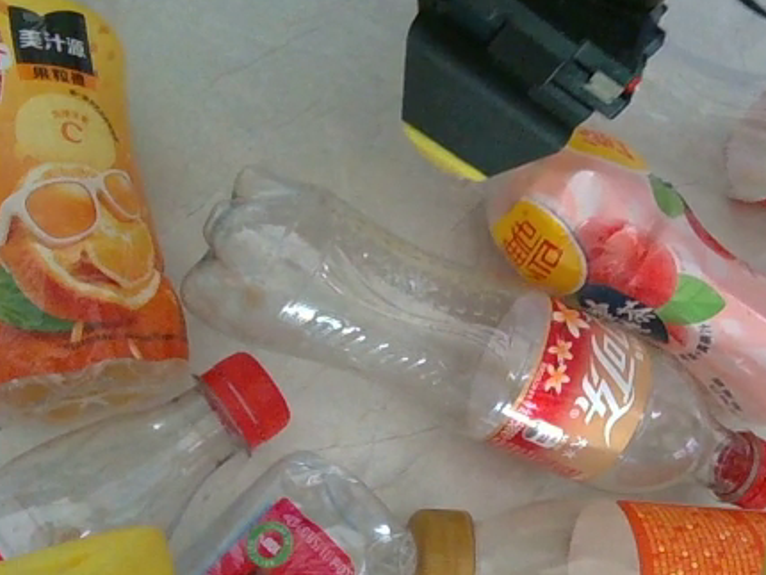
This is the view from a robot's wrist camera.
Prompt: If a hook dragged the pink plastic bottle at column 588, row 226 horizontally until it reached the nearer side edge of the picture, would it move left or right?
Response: Right

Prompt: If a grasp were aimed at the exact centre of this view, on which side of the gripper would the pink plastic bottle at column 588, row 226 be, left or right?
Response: Right

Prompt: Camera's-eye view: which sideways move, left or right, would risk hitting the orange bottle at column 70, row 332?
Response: Left

